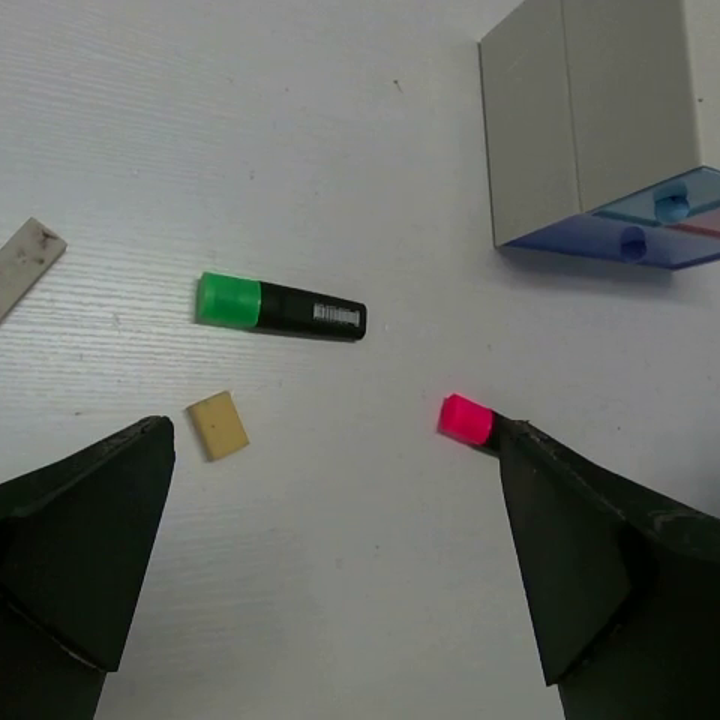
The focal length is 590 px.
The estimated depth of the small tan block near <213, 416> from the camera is 31.7 cm.
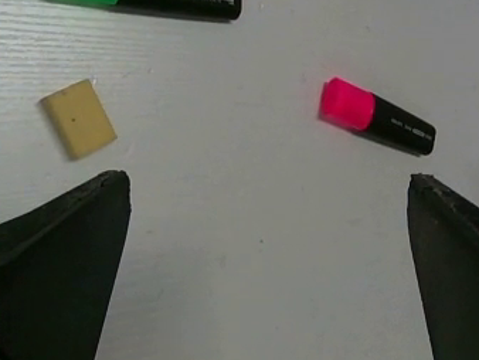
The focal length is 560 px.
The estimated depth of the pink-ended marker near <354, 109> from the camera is 36.0 cm.
